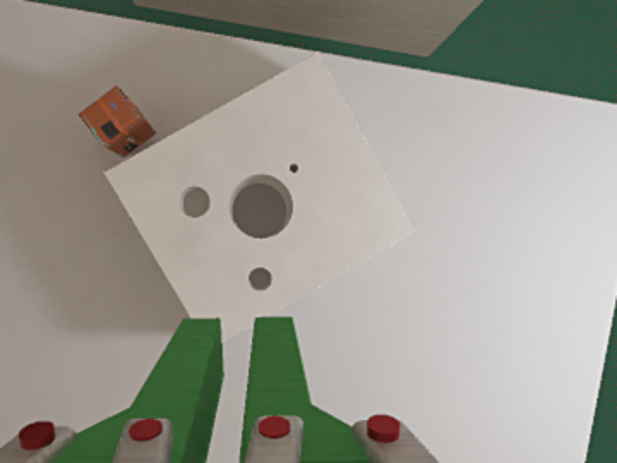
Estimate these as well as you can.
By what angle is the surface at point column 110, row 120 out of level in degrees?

1

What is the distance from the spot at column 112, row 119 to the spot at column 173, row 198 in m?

0.081

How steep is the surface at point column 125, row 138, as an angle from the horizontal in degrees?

89

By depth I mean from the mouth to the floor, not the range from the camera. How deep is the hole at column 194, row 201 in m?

0.024

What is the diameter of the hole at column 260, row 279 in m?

0.020

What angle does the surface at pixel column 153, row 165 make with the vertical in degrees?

90

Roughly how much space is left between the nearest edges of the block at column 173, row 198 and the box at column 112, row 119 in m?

0.021

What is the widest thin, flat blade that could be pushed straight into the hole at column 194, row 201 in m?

0.026

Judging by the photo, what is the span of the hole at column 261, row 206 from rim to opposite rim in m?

0.054

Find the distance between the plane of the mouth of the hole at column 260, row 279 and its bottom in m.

0.028

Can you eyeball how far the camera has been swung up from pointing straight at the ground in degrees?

7

